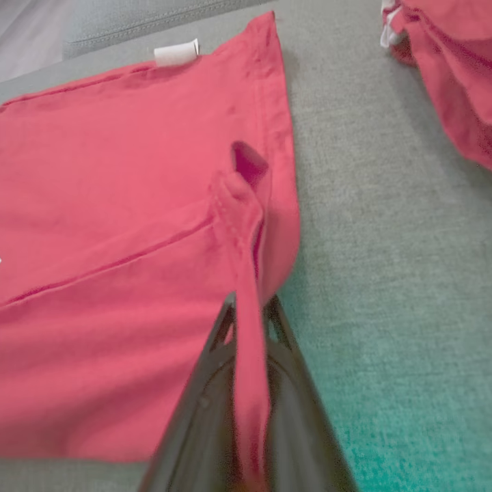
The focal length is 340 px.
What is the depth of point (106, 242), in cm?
13.8
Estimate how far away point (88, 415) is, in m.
0.11
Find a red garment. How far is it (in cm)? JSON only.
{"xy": [69, 214], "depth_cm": 16.0}
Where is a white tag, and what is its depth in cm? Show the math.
Location: (172, 55)
Edge pixels: (155, 59), (198, 49)
Span in pixels = √((198 − 155)² + (59 − 49)²) = 44 px
Physical span ≈ 2.9 cm
Distance = focal length × physical span / span in pixels = 340 × 2.9 / 44 = 22.4 cm
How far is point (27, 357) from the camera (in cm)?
12.1
